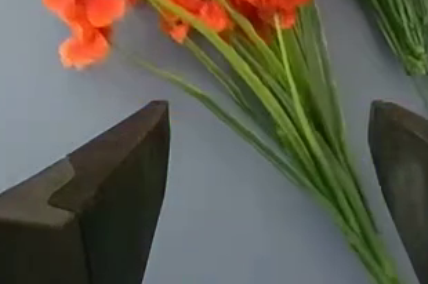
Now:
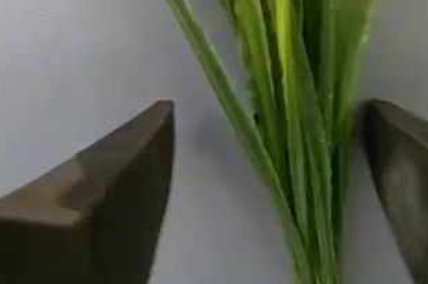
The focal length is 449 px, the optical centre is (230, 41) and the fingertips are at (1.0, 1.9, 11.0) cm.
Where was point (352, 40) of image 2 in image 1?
[338, 126]
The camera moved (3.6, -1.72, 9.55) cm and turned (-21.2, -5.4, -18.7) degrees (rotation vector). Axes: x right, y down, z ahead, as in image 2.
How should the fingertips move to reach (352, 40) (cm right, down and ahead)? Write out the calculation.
In image 1: (338, 126)
Lens distortion: small
Corrected for the turn = (338, 126) rotated by (21.2, 5.4, 18.7) degrees = (375, -1)
Parallax in y = -1 - 40 = -41 px
Pixels from centre = -1 - 41 = -42 px
Depth = (focal length · move down - pixels from centre · move ahead) / parallax = (449 · (-1.72) - (-42) · 9.55) / (-41) = (-772.28 - (-401.1)) / (-41) = -371.18 / (-41) = 9.1 cm
Right of the camera = (x - centre x) · depth / focal length = (352 - 230) · 9.1 / 449 = 2.5 cm
Down from the camera = (y - centre y) · depth / focal length = (40 - 41) · 9.1 / 449 = 0.0 cm
From the fingertips = (right, down, depth) - fingertips = (2.5, 0.0, 9.1) - (1.0, 1.9, 11.0) = (1.5, -1.9, -1.9) cm
Would the fingertips close on that exact spot? no
